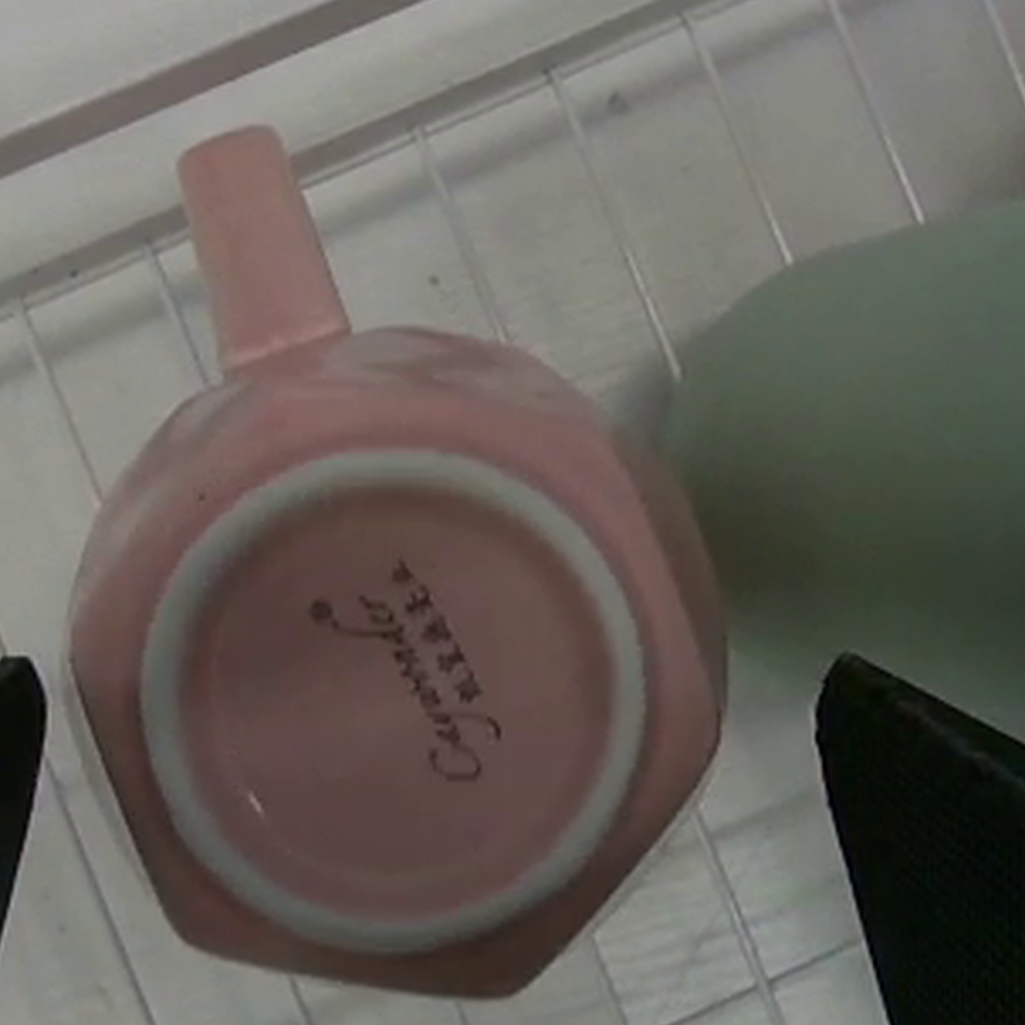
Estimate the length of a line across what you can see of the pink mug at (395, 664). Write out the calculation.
True span ≈ 6.6 cm
Endpoints: (318, 974), (478, 338)
Span in pixels = √((478 − 318)² + (974 − 338)²) = 656 px
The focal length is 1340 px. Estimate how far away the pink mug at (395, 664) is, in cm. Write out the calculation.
Depth = focal length × true span ÷ span in pixels = 1340 × 6.6 ÷ 656 = 13.5 cm
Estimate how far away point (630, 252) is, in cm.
28.3
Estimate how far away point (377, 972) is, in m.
0.125
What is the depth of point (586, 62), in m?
0.285
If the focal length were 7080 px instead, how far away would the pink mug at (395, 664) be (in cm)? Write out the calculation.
Depth = focal length × true span ÷ span in pixels = 7080 × 6.6 ÷ 656 = 71.2 cm
